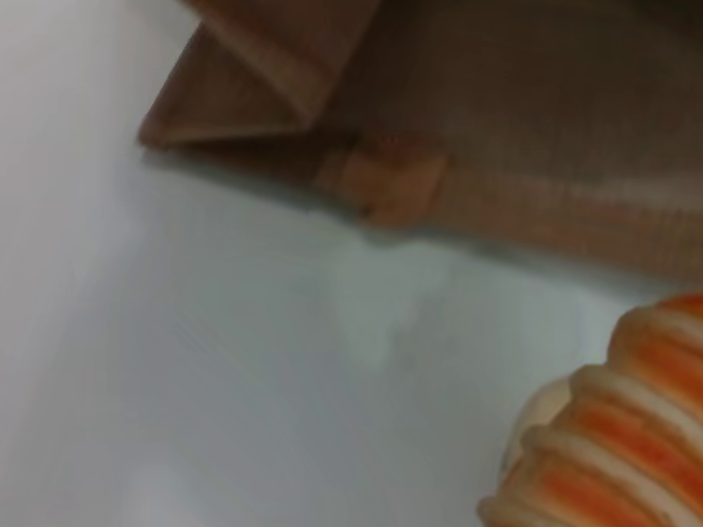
Estimate the distance that separates the point at (210, 378) and the table seen at (109, 395).
=> ~0.035 m.
If I drew a straight line from the point at (218, 50) to the point at (201, 363), how long would it be?
=> ~0.139 m.
Give me the range from the camera to the point at (369, 207).
=> ~0.353 m.
Based on this photo, what's the distance between the point at (65, 363) and the point at (279, 274)?
=> ~0.083 m.
Which one is more distant from the lens: the point at (218, 50) or the table seen at (109, 395)?
=> The point at (218, 50).
